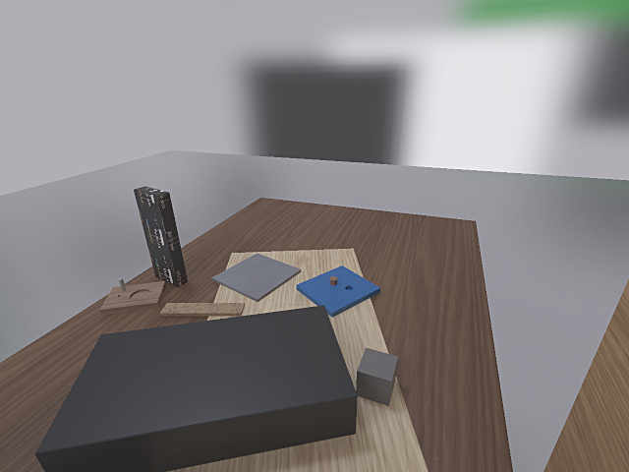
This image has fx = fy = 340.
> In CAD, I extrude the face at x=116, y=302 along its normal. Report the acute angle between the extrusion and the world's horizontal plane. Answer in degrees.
89 deg.
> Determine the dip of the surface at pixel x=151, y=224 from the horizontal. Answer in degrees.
90 deg.
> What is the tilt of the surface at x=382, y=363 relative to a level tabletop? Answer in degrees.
0 deg.
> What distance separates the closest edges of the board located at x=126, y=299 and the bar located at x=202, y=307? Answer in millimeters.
12 millimeters.
